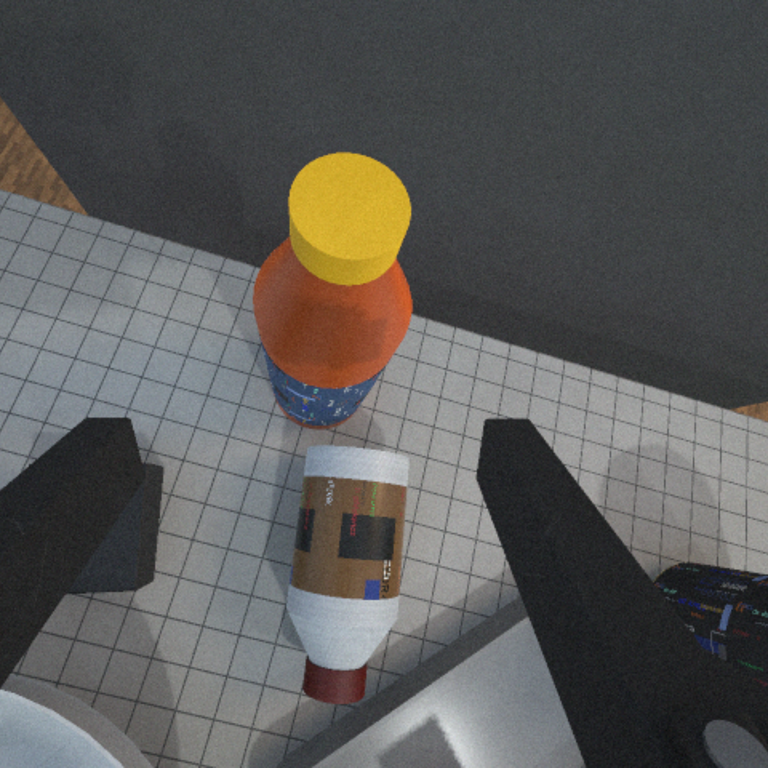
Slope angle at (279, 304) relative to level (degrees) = 66 degrees
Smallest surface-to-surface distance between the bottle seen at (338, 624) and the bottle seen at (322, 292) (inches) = 0.6 in
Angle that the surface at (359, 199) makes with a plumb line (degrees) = 90 degrees
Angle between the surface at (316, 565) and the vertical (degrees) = 52 degrees
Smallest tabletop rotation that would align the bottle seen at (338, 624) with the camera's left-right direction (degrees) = 85 degrees
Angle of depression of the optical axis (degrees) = 72 degrees
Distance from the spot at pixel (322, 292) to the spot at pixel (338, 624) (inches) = 5.9 in
